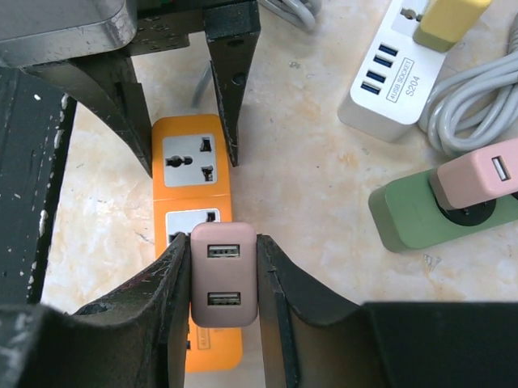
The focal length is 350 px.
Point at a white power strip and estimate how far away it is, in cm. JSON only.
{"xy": [381, 108], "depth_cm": 22.7}
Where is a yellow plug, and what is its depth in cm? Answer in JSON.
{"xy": [450, 16], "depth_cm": 20.4}
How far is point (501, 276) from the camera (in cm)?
23.3
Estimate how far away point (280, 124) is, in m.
0.26
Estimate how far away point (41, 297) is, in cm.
24.3
